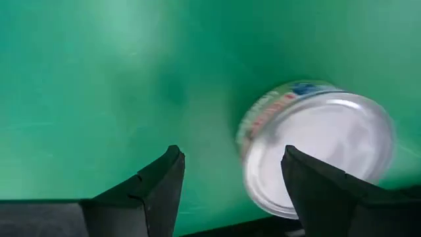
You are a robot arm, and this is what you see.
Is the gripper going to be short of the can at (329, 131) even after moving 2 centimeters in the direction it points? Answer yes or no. no
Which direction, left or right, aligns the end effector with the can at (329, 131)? right
